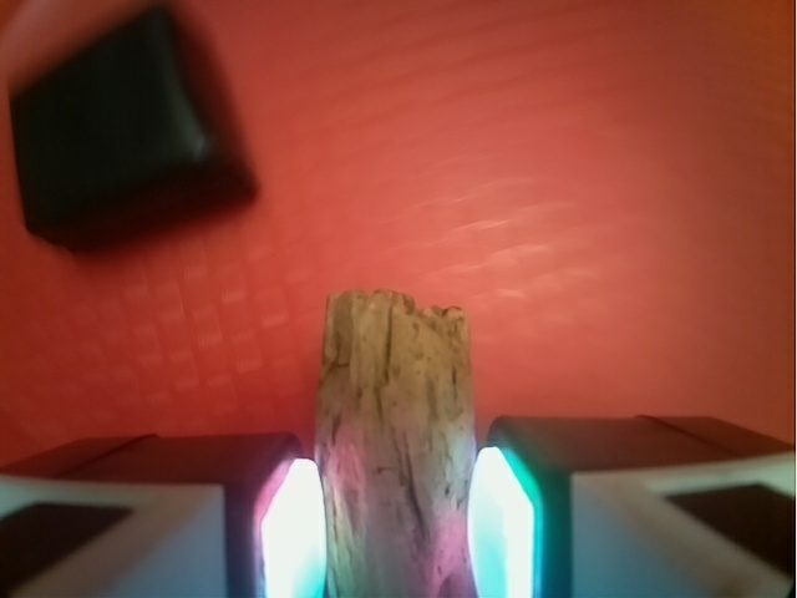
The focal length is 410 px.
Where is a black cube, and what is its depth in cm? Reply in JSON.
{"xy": [126, 125], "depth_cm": 7.9}
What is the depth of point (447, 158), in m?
0.092
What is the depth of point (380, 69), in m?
0.095
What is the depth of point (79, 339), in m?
0.093
